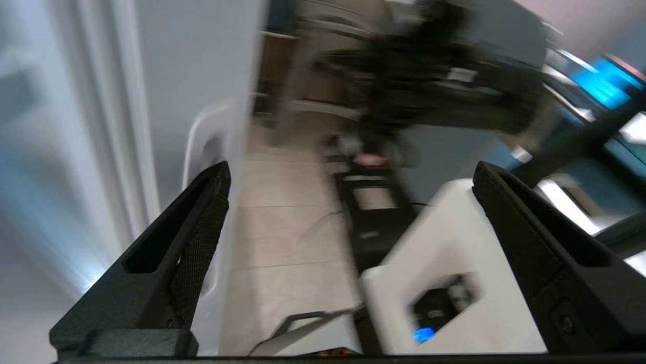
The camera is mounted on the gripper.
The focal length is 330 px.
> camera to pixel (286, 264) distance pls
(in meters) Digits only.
1.29
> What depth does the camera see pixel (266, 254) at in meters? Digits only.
1.32
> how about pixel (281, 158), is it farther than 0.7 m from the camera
Yes
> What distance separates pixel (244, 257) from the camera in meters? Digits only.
1.29
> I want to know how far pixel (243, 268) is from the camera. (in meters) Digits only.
1.25
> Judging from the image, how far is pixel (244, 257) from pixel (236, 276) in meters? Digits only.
0.09
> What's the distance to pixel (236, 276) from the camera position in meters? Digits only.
1.22
